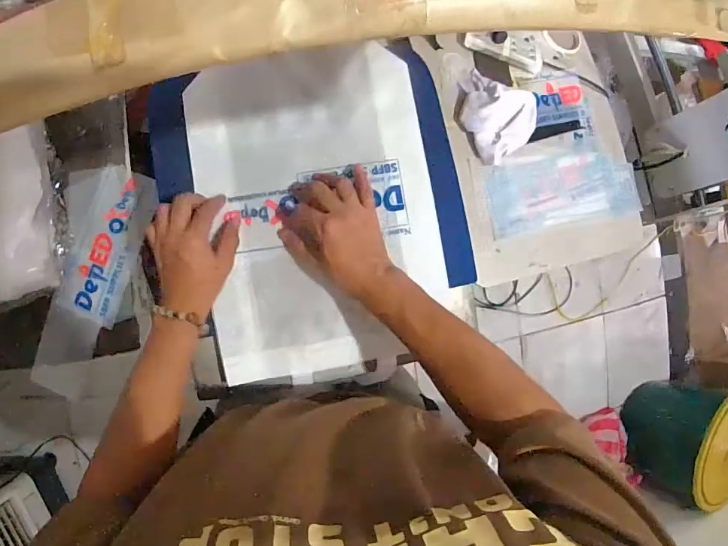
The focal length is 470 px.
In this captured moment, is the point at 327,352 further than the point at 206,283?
Yes

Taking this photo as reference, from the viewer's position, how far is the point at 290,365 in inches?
21.85

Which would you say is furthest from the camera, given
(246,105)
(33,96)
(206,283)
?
(246,105)

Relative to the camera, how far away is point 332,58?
0.561 meters

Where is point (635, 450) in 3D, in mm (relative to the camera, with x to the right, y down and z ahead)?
(1090, 711, 1511)

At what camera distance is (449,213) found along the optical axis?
587 millimetres

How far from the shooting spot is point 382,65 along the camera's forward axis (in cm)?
55.4

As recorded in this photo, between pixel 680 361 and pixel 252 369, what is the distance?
5.857 ft

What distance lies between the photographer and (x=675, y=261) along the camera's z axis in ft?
5.102

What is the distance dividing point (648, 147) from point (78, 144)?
3.582 ft

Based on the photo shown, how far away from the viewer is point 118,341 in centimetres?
62.5

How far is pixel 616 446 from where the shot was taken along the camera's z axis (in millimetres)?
1384

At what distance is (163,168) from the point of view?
1.748 feet

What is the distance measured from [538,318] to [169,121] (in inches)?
49.01

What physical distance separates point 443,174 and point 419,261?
11.6 centimetres

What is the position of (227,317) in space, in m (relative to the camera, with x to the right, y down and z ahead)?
(-0.162, 0.055, 0.538)

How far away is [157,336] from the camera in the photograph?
1.439 ft

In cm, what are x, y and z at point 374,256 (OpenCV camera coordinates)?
(1.2, -1.8, 50.0)

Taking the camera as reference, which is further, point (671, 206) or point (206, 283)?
point (671, 206)

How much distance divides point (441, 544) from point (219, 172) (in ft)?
1.539

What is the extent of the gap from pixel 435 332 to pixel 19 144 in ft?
2.026

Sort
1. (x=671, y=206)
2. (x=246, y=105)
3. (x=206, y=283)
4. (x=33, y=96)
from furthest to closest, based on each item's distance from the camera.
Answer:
(x=671, y=206) → (x=246, y=105) → (x=206, y=283) → (x=33, y=96)
